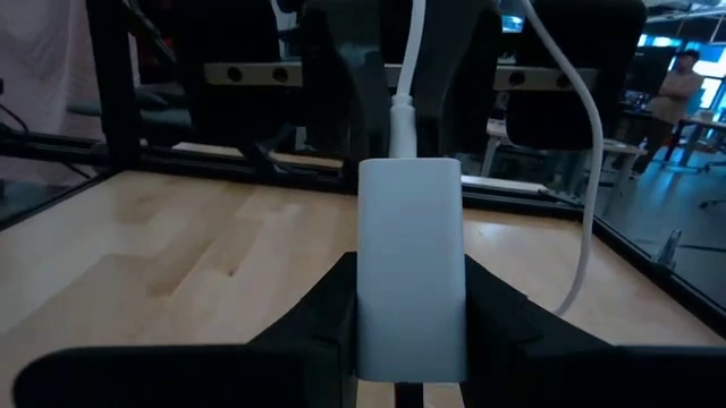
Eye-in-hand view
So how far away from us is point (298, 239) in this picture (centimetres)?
approx. 42.1 centimetres
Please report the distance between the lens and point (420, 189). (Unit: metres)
approx. 0.087 metres
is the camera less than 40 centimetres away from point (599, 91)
yes
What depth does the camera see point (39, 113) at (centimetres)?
approx. 180.3 centimetres
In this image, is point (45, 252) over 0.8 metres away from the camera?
no
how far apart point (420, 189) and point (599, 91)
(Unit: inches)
approx. 4.8 inches
